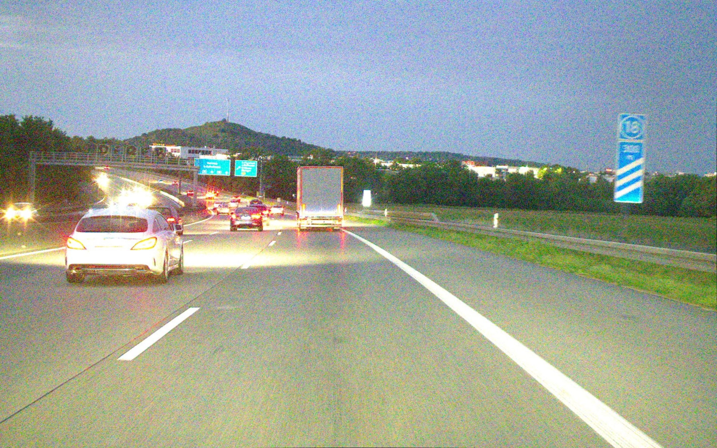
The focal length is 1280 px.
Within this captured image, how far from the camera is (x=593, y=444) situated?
26.9 ft

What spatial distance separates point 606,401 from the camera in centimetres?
999

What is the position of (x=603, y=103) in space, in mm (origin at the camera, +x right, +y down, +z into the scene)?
(6071, -2832, 31369)

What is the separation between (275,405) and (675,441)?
3.06 meters

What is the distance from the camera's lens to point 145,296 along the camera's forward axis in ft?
68.1

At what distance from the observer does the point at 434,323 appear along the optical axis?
54.8ft

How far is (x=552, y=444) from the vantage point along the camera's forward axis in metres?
8.19

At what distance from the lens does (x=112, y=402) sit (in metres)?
9.89

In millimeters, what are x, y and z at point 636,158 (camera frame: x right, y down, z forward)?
(6874, -1477, 31381)

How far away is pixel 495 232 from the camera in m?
48.6

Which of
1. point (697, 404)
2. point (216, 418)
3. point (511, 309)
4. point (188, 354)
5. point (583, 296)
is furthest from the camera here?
point (583, 296)

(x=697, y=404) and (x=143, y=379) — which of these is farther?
(x=143, y=379)

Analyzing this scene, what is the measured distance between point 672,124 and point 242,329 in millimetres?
18321

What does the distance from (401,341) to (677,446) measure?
645 centimetres

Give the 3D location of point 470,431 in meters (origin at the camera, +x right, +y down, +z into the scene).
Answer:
(0.77, 1.42, 8.63)

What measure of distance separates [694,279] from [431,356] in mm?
10268

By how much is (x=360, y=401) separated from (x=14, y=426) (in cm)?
275

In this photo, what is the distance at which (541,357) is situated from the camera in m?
12.9

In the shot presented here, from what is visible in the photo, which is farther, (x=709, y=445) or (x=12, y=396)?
(x=12, y=396)

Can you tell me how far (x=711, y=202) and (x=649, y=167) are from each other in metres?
1.70

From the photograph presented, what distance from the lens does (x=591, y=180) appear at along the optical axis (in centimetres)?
3195

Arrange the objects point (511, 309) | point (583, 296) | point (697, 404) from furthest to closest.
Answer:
point (583, 296) > point (511, 309) > point (697, 404)

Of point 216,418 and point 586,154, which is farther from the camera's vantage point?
point 586,154
